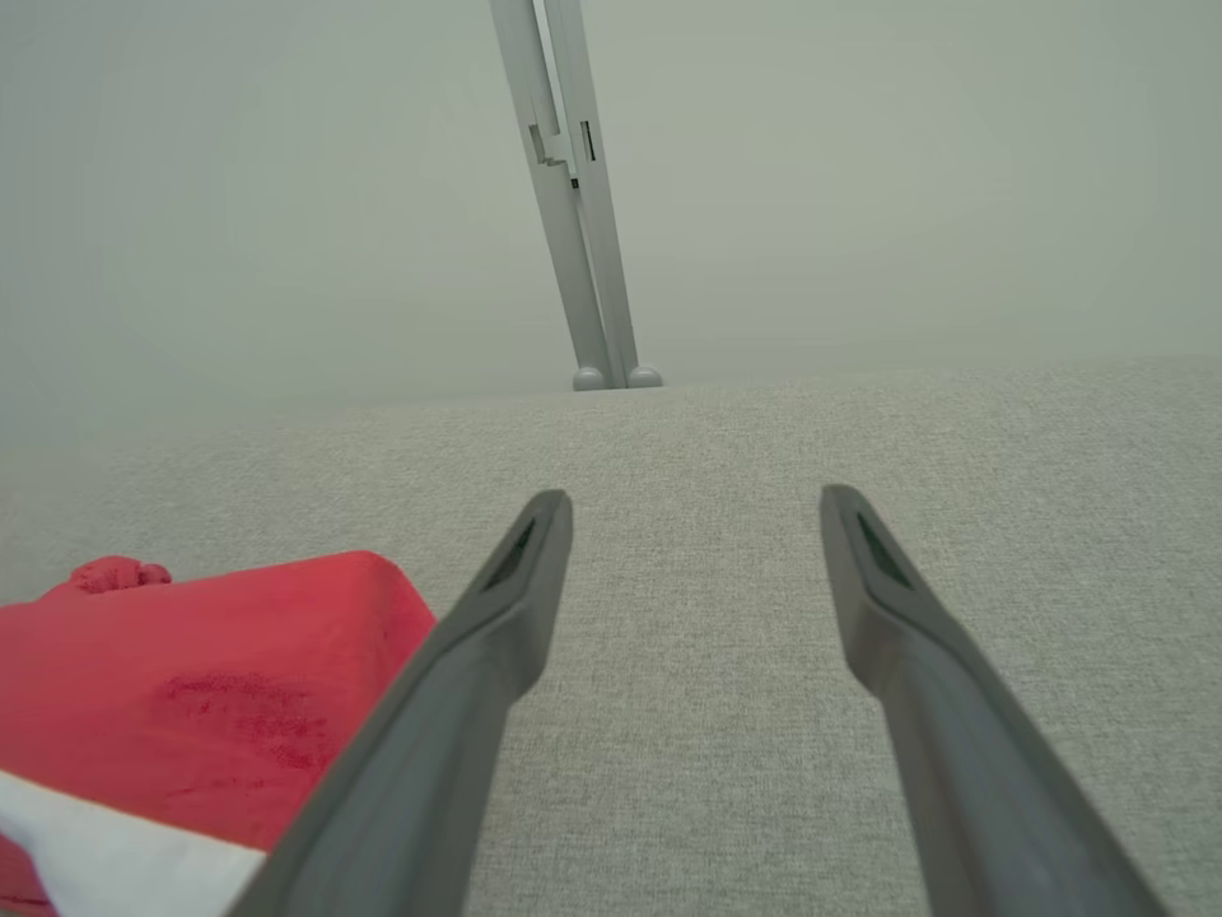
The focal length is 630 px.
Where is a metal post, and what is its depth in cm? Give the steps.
Position in the image: (560, 190)
Edges: (537, 201), (608, 185)
Apparent size = √((608 - 537)² + (201 - 185)²) = 73 px
Physical size ≈ 7.7 cm
Depth = focal length × physical size / apparent size = 630 × 7.7 / 73 = 66.5 cm
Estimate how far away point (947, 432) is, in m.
0.341
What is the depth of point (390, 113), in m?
0.608
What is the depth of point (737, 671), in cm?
23.0
